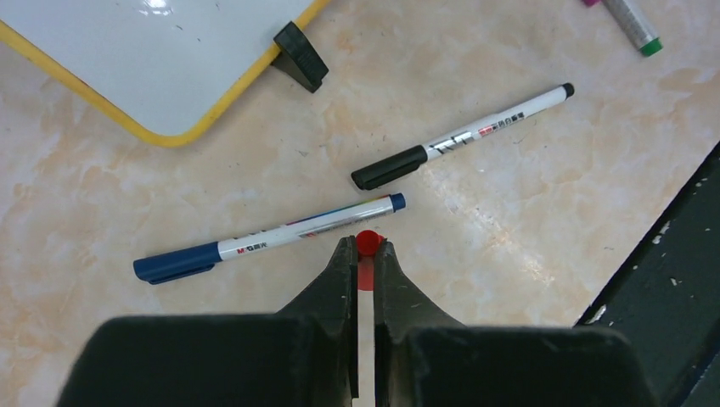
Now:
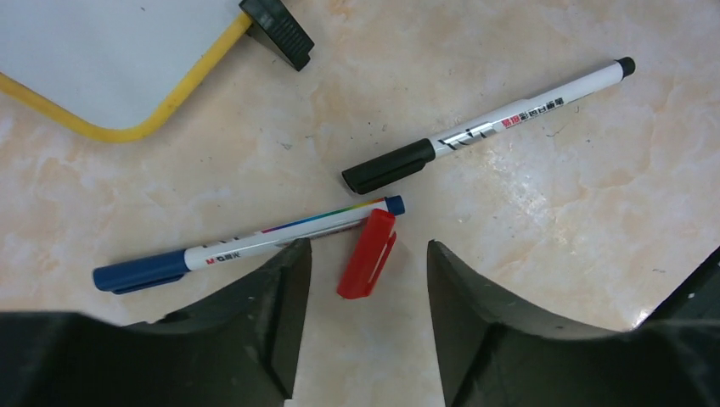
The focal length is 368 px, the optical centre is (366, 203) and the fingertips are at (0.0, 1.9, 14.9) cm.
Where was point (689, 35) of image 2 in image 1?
[611, 68]
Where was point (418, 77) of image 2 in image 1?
[409, 98]
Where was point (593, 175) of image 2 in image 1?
[552, 174]
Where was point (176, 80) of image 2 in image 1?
[217, 97]
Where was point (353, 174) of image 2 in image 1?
[361, 174]
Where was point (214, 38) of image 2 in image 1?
[249, 64]
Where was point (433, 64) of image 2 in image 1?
[421, 87]
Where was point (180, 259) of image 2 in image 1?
[214, 250]
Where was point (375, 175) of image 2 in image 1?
[379, 174]
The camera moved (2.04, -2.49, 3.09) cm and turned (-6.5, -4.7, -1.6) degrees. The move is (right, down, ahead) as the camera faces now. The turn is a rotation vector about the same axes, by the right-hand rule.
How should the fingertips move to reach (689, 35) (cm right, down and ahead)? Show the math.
In image 1: (611, 68)
Lens distortion: small
With the camera's turn undone = (611, 68) rotated by (6.5, 4.7, 1.6) degrees = (676, 16)
Parallax in y = 16 - 35 = -19 px
Pixels from centre = 16 - 203 = -187 px
Depth = (focal length × move down - pixels from centre × move ahead) / parallax = (368 × (-2.49) - (-187) × 3.09) / (-19) = (-916.32 - (-577.83)) / (-19) = -338.49 / (-19) = 17.8 cm
Right of the camera ≈ 15.9 cm
Down from the camera ≈ -8.3 cm
Offset = (right, down, depth) - fingertips = (15.9, -8.3, 17.8) - (0.0, 1.9, 14.9) = (15.9, -10.2, 2.9) cm
Is that point where the fingertips would close? no
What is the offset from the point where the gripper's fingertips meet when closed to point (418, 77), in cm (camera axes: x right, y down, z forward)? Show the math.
In image 1: (409, 98)
Lens distortion: small
With the camera's turn undone = (409, 98) rotated by (6.5, 4.7, 1.6) degrees = (446, 51)
Parallax in x = 446 - 418 = 28 px
Pixels from centre = 446 - 366 = 80 px
Depth = (focal length × move right - pixels from centre × move ahead) / parallax = (368 × 2.04 - 80 × 3.09) / 28 = (750.72 - 247.2) / 28 = 503.52 / 28 = 18.0 cm
Right of the camera = (x - centre x) × depth / focal length = (418 - 366) × 18.0 / 368 = 2.5 cm
Down from the camera = (y - centre y) × depth / focal length = (77 - 203) × 18.0 / 368 = -6.2 cm
Offset = (right, down, depth) - fingertips = (2.5, -6.2, 18.0) - (0.0, 1.9, 14.9) = (2.5, -8.1, 3.1) cm
Is that point where the fingertips would close? no
